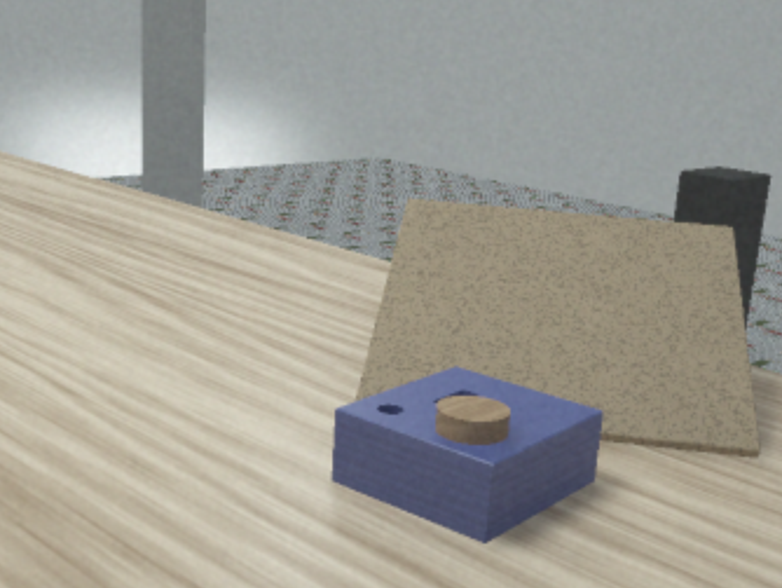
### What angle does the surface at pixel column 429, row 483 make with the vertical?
roughly 0 deg

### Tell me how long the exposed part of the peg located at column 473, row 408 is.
roughly 0.007 m

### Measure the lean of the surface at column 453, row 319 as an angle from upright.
roughly 65 deg

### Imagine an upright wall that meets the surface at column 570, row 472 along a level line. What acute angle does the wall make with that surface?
roughly 0 deg

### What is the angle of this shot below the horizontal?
roughly 14 deg

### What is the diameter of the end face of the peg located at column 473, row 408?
roughly 0.022 m

